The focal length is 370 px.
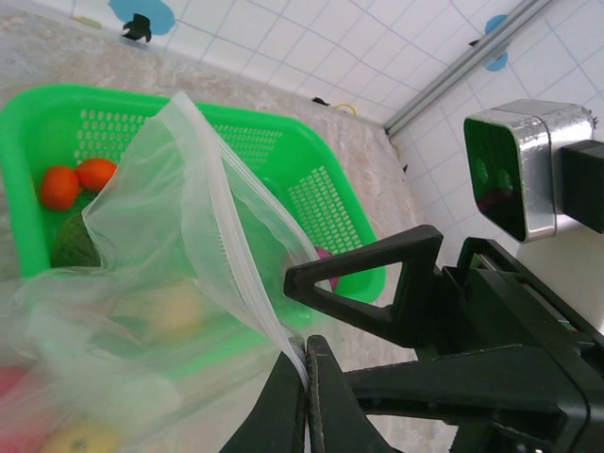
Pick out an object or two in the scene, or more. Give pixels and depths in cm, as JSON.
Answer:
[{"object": "basket", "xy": [326, 184], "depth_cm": 51.6}]

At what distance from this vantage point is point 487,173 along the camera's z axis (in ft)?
0.458

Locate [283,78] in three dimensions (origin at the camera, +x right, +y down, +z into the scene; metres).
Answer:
(-0.034, -0.296, 0.731)

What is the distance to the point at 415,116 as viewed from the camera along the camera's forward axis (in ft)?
3.009

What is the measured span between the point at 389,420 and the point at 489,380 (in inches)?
17.43

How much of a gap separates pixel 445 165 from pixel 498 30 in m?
0.292

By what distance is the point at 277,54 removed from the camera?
67.3cm

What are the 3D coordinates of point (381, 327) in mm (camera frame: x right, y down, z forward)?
(42, 51, 191)

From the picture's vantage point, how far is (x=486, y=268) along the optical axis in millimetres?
169

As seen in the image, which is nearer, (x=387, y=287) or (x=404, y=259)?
(x=404, y=259)

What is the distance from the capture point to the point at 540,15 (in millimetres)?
723

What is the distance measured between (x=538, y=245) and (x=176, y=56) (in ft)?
2.016

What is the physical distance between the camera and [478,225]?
801mm

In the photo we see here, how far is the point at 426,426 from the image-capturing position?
1.691ft

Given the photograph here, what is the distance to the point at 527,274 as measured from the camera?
14.7cm

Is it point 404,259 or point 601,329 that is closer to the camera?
point 601,329

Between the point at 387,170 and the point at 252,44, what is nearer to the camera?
the point at 252,44

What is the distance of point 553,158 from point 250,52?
636mm
